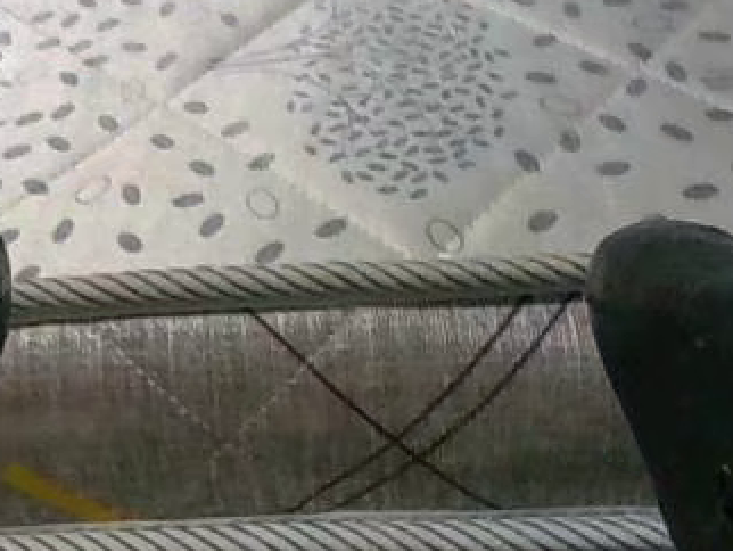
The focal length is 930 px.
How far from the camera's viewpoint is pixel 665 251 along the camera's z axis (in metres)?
0.09

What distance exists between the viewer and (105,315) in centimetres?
22.8

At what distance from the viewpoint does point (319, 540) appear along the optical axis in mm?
254

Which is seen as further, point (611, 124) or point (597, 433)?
point (611, 124)

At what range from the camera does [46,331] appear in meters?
0.23

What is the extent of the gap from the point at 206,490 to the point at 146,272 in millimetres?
60

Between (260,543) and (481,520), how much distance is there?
0.194 ft

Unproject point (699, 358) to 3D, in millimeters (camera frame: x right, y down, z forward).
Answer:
(28, 7, 82)

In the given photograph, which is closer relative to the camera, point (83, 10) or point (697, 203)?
point (697, 203)

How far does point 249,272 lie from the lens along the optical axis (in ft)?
0.77

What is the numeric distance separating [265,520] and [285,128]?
0.358ft

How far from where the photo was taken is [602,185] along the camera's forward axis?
0.25 m

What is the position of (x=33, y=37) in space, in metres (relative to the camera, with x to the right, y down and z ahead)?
(-0.112, -0.080, 0.295)

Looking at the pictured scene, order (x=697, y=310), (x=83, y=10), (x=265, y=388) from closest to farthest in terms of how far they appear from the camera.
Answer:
(x=697, y=310)
(x=265, y=388)
(x=83, y=10)

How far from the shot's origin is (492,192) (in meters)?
0.25

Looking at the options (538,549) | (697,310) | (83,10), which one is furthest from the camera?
(83,10)

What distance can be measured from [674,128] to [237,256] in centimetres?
12.6

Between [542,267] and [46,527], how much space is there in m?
0.15

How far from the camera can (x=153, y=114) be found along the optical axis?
27.0 centimetres

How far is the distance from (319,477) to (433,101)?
112mm

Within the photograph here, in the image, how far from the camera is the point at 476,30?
294mm

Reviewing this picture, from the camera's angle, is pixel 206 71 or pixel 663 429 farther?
pixel 206 71

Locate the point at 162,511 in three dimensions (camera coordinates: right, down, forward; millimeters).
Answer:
(-55, 64, 249)
